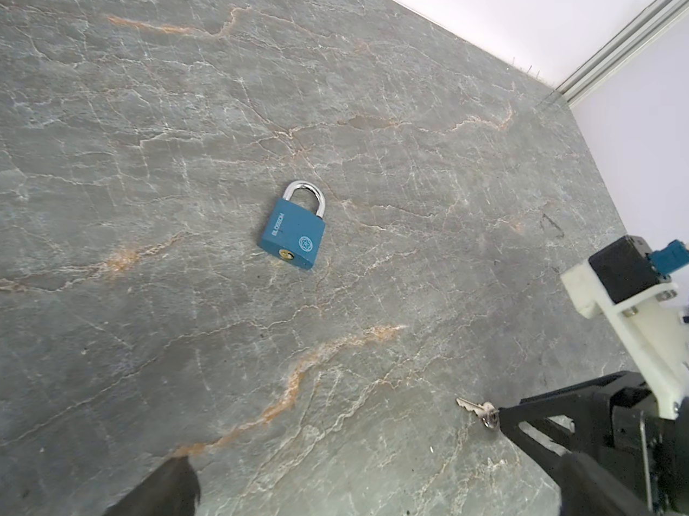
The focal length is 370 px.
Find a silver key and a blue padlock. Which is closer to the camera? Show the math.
Silver key: at (484, 410), depth ≈ 28.9 cm
Blue padlock: at (295, 227), depth ≈ 24.5 cm
Comparison: 24.5 < 28.9
Closer: blue padlock
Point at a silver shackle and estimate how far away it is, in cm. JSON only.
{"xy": [295, 184], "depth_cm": 26.6}
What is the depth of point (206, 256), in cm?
22.1
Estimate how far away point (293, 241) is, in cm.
24.0
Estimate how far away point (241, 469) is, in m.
0.19
